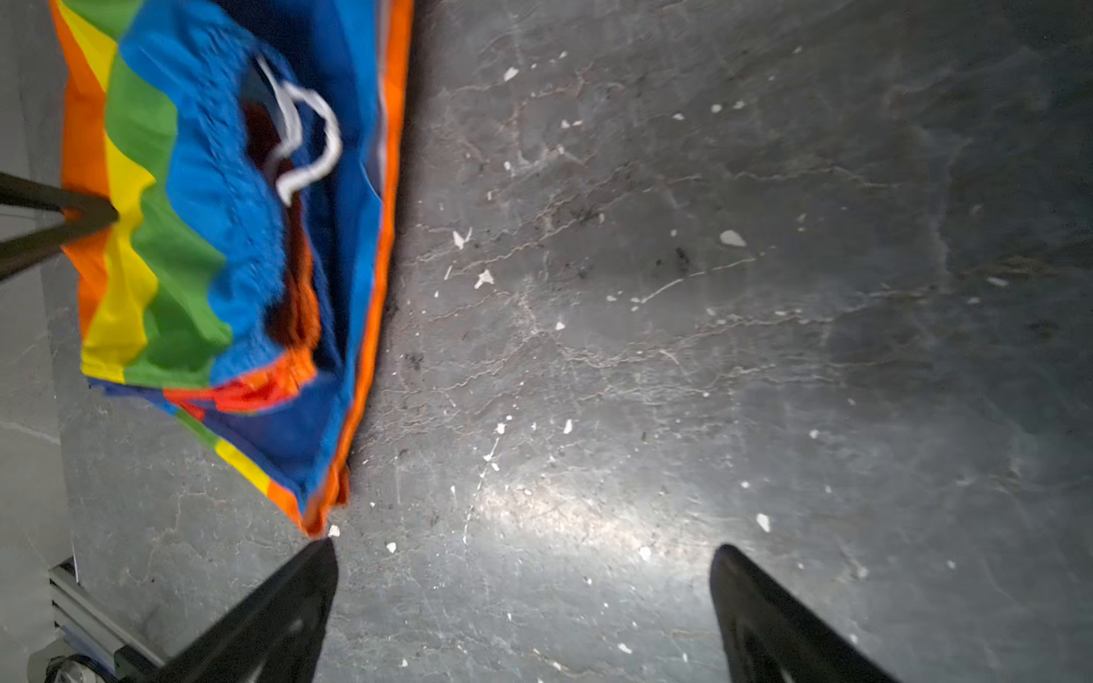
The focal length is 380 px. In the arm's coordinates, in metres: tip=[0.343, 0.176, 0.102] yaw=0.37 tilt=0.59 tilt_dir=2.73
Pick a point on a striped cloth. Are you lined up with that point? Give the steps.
Striped cloth: at (196, 236)
Where the gripper would land: (607, 445)
Gap right in the picture ≈ -0.210 m
Gap up in the picture ≈ 0.097 m
Picture right, in the arm's axes = (cos(yaw), sin(yaw)) = (cos(0.37), sin(0.37)) = (0.932, 0.362)
Picture up, in the arm's axes = (-sin(yaw), cos(yaw)) = (-0.362, 0.932)
Move = gap right * picture right + gap up * picture up = -0.210 * (0.932, 0.362) + 0.097 * (-0.362, 0.932) = (-0.231, 0.014) m
Target = tip + move = (0.343, 0.176) + (-0.231, 0.014) = (0.112, 0.190) m
Distance to move = sqrt((-0.231)^2 + 0.014^2) = 0.231 m
Lined up (within 0.02 m)? 0.231 >= 0.02, so no
